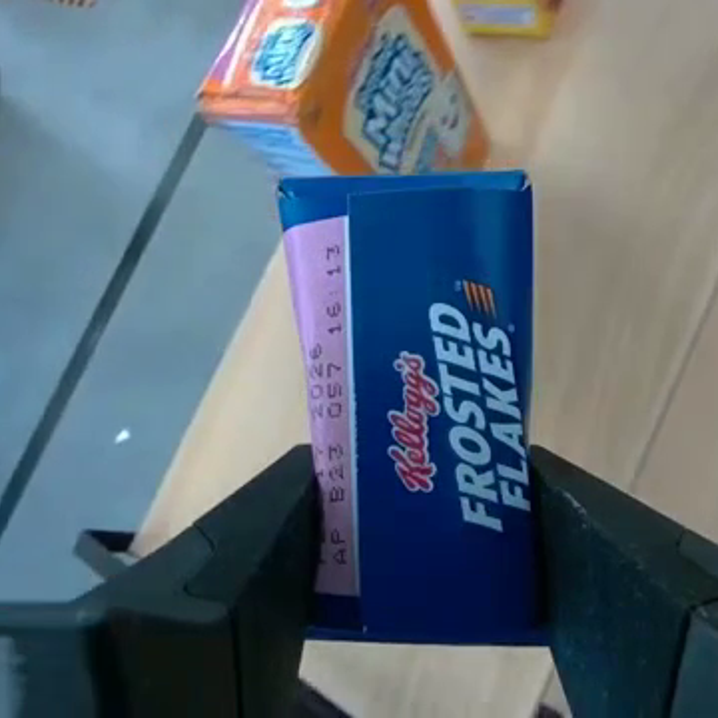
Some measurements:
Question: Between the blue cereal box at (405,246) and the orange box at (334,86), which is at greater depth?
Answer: orange box

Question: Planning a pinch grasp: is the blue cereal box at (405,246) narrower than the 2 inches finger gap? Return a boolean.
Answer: True

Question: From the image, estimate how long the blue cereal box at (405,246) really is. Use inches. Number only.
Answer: 2.6

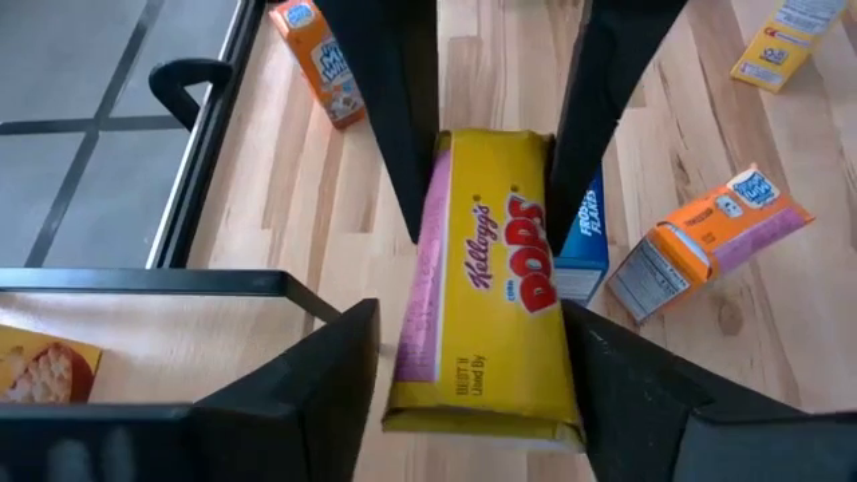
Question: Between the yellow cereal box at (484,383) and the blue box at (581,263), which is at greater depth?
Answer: blue box

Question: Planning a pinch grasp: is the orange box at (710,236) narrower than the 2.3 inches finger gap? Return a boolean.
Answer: True

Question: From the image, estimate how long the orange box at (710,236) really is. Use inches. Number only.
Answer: 5.1

